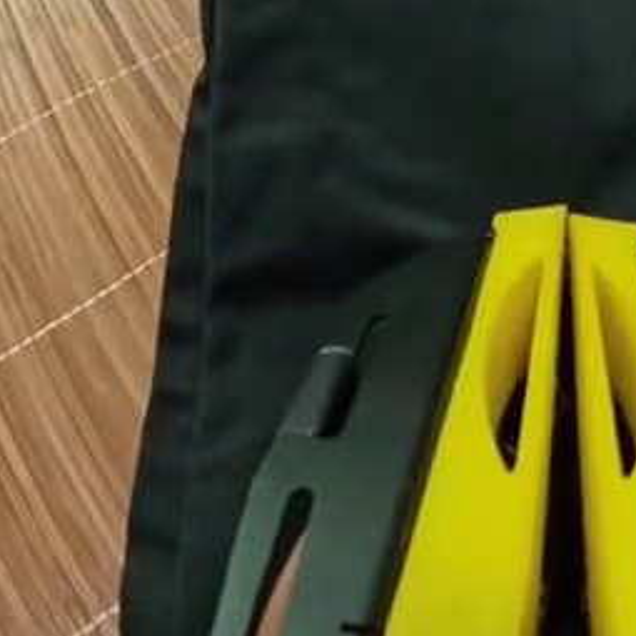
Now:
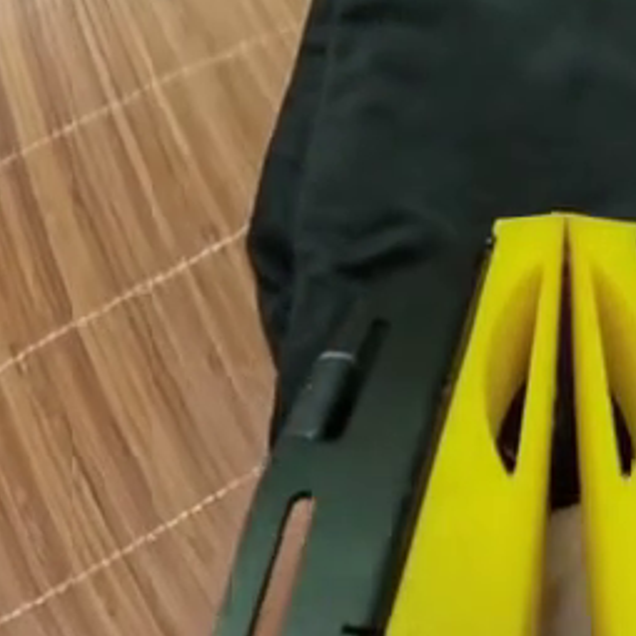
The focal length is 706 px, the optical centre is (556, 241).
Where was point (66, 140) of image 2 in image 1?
out of view
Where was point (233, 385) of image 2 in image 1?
out of view
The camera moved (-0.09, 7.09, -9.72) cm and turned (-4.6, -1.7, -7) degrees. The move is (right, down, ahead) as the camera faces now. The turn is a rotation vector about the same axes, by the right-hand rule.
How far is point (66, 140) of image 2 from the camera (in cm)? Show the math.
Match in image 1: out of view, so can't triangulate
Depth ≈ 25.6 cm
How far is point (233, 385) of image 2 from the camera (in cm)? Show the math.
Match in image 1: out of view, so can't triangulate
Depth ≈ 23.8 cm
